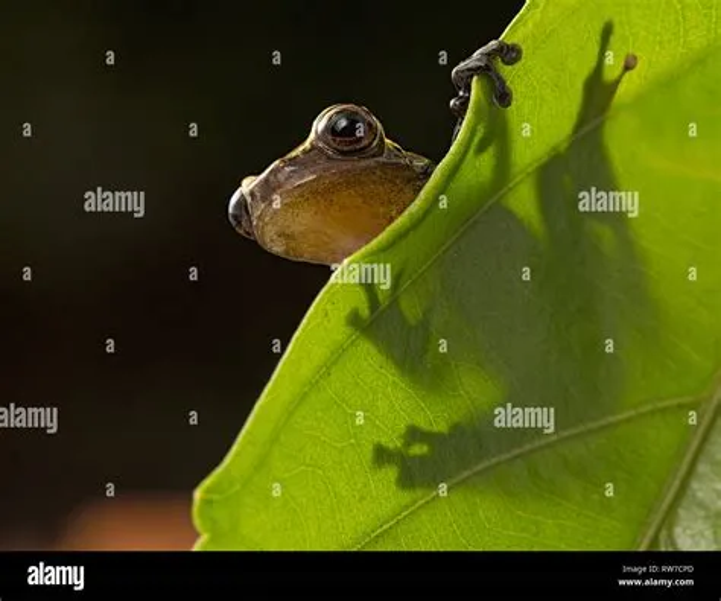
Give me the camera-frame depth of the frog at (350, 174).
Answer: 129 mm or so.
